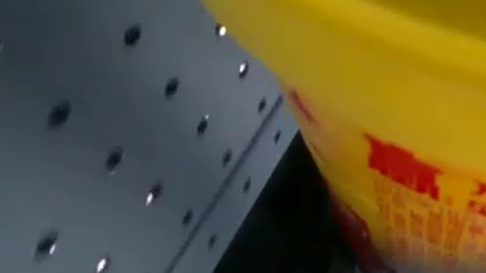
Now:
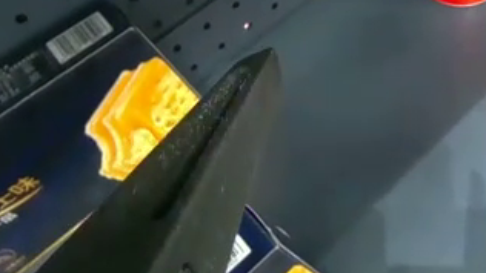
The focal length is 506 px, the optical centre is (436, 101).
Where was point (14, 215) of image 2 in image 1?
out of view
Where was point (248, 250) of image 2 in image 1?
out of view
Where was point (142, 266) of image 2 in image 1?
on the gripper
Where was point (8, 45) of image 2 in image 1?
out of view
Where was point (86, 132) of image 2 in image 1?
out of view
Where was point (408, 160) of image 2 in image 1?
out of view
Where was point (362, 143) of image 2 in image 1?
out of view
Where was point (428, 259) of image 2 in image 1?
out of view
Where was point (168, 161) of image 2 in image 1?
on the gripper
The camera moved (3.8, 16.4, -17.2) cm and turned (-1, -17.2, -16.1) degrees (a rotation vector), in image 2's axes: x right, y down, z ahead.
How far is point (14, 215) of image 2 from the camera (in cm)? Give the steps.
In image 1: out of view, so can't triangulate
Depth by eye ~ 27.5 cm
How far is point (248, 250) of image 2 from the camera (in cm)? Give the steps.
In image 1: out of view, so can't triangulate
Depth by eye ~ 19.3 cm
